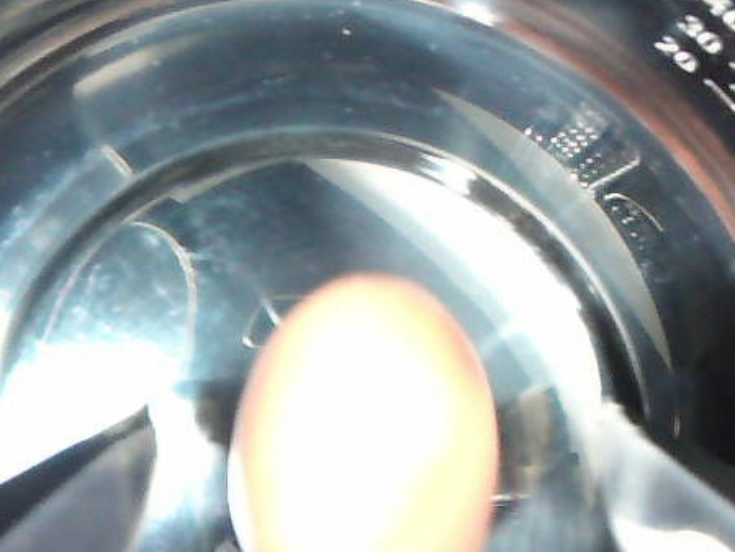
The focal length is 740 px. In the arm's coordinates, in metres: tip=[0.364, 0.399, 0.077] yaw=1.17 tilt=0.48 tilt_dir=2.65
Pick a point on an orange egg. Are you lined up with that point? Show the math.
Orange egg: pixel (367, 451)
Going straight down, the gripper lands at: (379, 418)
Error right in the image ≈ -0.004 m
Error up in the image ≈ -0.002 m
Image right, in the arm's axes = (cos(yaw), sin(yaw)) = (cos(1.17), sin(1.17)) = (0.390, 0.921)
Image up, in the arm's axes = (-sin(yaw), cos(yaw)) = (-0.921, 0.390)
Move = error right × image right + error up × image up = -0.004 × (0.390, 0.921) + (-0.002) × (-0.921, 0.390) = (0.000, -0.004) m
Goal = tip + move = (0.364, 0.399) + (0.000, -0.004) = (0.364, 0.395) m
Distance to move = √(0.000² + (-0.004)²) = 0.004 m
Lined up (within 0.02 m)? 0.004 < 0.02, so yes
